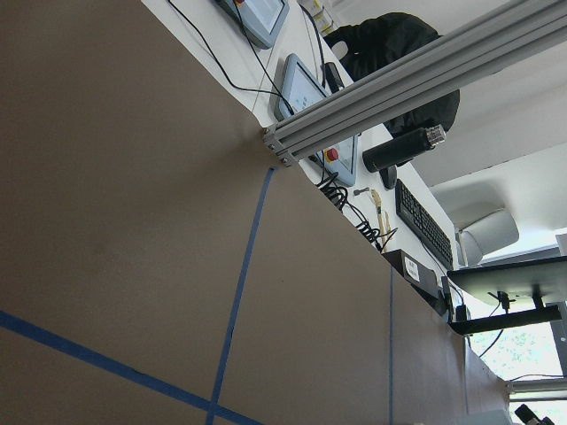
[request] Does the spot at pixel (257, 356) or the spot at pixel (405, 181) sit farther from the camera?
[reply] The spot at pixel (405, 181)
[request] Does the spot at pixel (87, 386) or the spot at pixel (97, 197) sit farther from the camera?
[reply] The spot at pixel (97, 197)
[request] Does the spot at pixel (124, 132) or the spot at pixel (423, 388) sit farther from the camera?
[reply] The spot at pixel (423, 388)
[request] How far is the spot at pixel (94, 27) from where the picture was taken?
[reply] Roughly 44.1 cm
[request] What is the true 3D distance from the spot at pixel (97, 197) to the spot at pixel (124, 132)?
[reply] Roughly 8.4 cm
